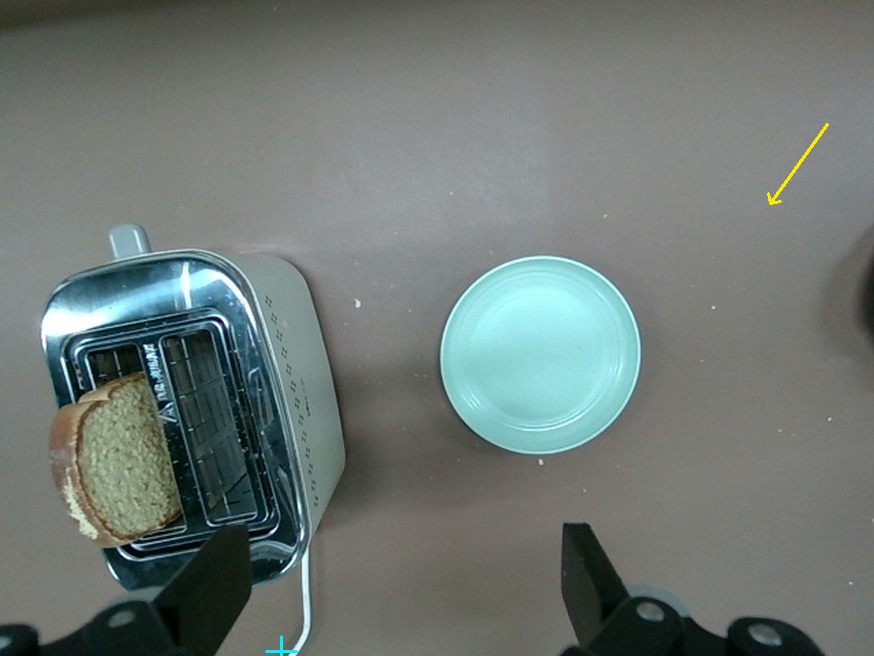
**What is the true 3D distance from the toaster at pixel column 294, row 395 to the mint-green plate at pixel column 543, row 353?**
26.0 cm

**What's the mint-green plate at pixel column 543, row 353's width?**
20.0 cm

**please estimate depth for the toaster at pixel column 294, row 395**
39.7 cm

